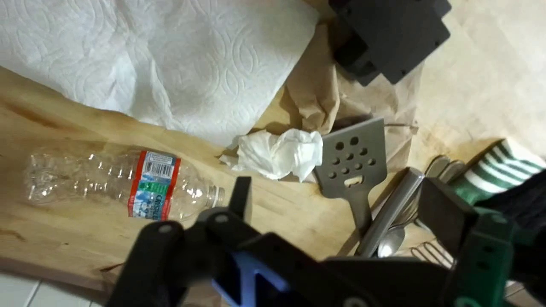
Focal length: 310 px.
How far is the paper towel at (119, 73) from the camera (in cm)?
27.5
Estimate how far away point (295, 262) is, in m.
0.085
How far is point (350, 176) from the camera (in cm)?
39.8
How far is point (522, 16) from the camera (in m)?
0.304
